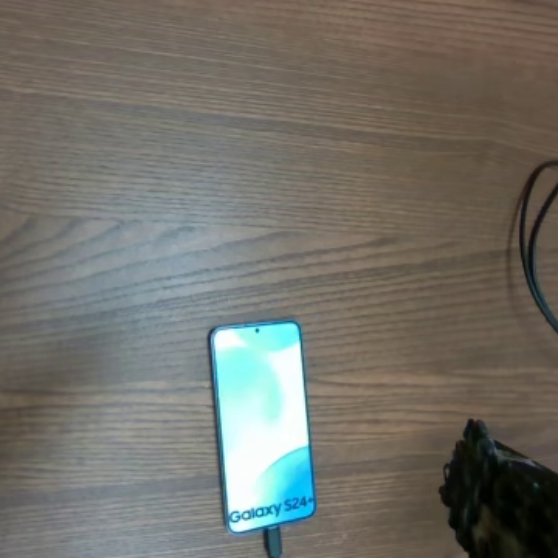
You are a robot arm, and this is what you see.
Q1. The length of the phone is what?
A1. It measures roughly 6.2 in.

